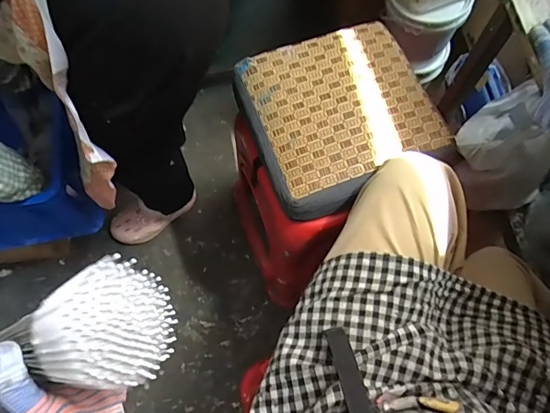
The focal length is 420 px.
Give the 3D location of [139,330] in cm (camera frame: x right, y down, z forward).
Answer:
(-10.2, 9.3, 31.8)

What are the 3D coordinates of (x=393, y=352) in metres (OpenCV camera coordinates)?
(0.130, 0.161, 0.465)

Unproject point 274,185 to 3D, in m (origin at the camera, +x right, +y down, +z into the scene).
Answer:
(-0.001, -0.032, 0.658)

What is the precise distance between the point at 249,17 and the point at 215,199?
73.0 centimetres

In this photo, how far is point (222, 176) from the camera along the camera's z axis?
1217 mm

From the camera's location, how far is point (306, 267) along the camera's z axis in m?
0.797

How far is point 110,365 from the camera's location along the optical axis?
289 mm

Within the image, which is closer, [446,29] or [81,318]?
[81,318]

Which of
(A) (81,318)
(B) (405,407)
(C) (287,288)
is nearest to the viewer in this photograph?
(A) (81,318)

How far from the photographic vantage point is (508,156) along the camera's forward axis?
91.5 centimetres

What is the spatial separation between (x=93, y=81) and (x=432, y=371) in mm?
523

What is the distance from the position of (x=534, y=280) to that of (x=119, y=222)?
0.961 m

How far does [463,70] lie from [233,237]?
68.8 centimetres

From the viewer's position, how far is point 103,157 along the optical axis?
0.601 meters

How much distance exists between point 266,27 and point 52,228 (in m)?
1.045

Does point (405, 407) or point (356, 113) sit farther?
point (356, 113)

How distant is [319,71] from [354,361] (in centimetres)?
45.4

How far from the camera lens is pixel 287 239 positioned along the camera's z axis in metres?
0.716

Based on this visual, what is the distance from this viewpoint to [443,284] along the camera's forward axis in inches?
21.82

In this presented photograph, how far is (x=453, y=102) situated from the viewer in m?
0.858

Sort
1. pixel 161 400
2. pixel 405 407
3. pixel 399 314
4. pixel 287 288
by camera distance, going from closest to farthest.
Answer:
1. pixel 405 407
2. pixel 399 314
3. pixel 287 288
4. pixel 161 400

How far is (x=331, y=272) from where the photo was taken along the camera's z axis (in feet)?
1.785

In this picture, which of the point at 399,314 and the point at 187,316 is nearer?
the point at 399,314
